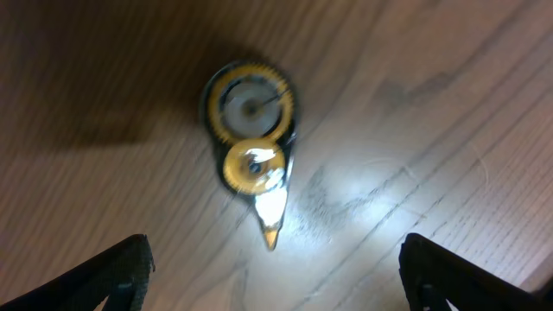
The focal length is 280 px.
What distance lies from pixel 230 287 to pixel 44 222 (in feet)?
0.350

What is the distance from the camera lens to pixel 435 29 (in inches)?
5.63

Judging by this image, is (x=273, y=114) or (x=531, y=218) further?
(x=531, y=218)

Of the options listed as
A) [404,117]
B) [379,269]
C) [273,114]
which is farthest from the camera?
[379,269]

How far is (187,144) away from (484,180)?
179 mm

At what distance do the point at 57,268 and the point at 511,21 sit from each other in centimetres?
27.9

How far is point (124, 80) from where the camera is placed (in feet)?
0.432

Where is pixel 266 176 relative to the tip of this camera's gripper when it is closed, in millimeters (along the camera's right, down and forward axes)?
(-3, -24, 44)

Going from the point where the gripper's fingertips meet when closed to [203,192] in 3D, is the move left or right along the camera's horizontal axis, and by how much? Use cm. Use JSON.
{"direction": "left", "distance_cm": 3.8}

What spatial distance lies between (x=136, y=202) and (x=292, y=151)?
0.087 metres

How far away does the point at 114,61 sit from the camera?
5.07 inches

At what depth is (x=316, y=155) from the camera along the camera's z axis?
0.504ft

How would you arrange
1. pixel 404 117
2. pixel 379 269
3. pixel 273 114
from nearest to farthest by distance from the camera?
1. pixel 273 114
2. pixel 404 117
3. pixel 379 269

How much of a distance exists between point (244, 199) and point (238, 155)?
30mm

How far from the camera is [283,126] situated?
0.139m

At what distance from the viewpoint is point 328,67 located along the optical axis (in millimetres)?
142

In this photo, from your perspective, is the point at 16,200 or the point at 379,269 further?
the point at 379,269

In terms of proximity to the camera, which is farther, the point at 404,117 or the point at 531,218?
the point at 531,218

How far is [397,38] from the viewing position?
14.2 centimetres

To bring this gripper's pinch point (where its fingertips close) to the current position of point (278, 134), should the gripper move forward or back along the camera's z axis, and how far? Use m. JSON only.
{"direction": "forward", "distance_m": 0.044}

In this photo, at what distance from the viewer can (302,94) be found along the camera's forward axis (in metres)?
0.144

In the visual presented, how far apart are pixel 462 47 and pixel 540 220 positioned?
0.134m

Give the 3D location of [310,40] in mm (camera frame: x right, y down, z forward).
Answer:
(18, -56, 137)

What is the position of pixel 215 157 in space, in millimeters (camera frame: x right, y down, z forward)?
(-30, 2, 147)

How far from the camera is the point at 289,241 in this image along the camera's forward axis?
0.166m

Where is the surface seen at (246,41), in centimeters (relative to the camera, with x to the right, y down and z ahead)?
(-1.3, -5.4, 13.4)

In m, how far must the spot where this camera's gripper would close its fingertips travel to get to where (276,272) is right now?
0.085
